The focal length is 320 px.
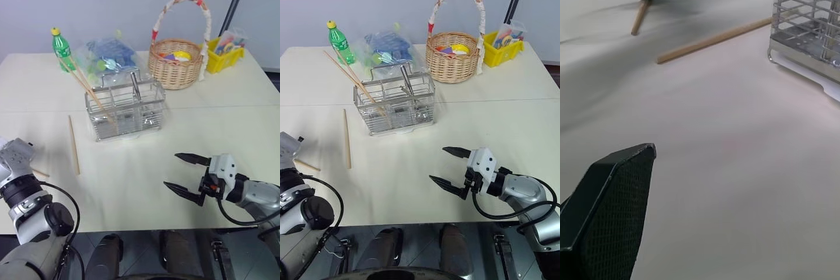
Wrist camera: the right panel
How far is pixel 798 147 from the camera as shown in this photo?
0.749 feet

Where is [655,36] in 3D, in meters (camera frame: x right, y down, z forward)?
(-0.053, -0.124, 0.386)

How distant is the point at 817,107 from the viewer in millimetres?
267

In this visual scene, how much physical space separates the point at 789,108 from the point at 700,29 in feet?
0.622

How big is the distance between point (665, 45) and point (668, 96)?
0.362 feet

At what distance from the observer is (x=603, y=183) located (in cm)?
7.0

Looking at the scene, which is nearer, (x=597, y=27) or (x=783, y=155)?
(x=783, y=155)

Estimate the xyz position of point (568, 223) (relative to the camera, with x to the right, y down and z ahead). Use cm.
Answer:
(-2.5, 1.6, 6.2)

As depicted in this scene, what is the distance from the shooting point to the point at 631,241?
81 millimetres

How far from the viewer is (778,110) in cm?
26.5

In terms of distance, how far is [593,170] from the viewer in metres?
0.075

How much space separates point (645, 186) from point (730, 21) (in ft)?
1.224

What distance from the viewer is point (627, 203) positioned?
0.259ft

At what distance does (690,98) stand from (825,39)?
0.123m

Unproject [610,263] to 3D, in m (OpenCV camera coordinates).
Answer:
(-0.019, 0.026, 0.068)

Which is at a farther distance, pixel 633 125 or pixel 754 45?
pixel 754 45

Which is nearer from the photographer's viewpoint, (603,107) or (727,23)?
(603,107)

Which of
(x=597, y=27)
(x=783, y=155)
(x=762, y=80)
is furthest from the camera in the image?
(x=597, y=27)

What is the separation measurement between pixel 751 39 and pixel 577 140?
0.770ft

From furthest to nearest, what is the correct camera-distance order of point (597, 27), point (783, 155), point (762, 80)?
point (597, 27) → point (762, 80) → point (783, 155)

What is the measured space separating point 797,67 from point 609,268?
264 mm

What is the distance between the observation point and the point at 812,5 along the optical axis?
25.4 centimetres

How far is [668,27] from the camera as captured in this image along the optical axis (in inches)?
16.06
